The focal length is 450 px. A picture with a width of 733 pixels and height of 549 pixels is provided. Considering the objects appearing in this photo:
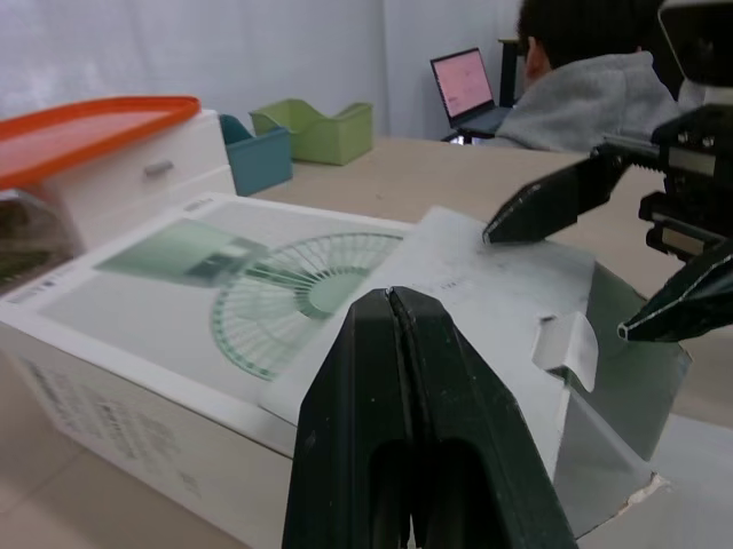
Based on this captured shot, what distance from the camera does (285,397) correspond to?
146 millimetres

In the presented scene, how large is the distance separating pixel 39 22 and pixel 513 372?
759 mm

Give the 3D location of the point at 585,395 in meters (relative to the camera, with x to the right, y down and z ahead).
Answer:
(0.073, 0.042, 0.151)

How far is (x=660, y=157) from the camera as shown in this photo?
18.7cm

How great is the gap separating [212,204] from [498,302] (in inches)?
7.86

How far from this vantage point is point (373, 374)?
64mm

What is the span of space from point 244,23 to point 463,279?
2.860 feet

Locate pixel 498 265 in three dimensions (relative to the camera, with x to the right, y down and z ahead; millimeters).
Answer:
(58, -3, 199)

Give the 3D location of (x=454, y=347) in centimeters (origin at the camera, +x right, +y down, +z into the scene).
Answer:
(1.4, 1.2, 7.1)

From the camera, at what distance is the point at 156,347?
174mm

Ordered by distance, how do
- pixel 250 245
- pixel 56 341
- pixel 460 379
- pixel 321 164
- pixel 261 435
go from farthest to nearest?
1. pixel 321 164
2. pixel 250 245
3. pixel 56 341
4. pixel 261 435
5. pixel 460 379

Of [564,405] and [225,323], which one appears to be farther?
[225,323]

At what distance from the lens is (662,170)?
189 millimetres

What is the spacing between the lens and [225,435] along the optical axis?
0.143 meters

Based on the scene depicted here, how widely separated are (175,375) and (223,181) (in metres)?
0.364

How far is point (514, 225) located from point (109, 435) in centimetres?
20.6

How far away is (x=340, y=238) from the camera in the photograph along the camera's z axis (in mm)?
241

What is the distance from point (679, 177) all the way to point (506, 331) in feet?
0.331

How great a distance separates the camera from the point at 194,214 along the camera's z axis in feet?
0.923

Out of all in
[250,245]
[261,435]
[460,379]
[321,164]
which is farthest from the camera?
[321,164]

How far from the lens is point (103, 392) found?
0.177 metres

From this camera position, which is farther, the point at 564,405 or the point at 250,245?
the point at 250,245

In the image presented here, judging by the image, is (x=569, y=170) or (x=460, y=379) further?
(x=569, y=170)
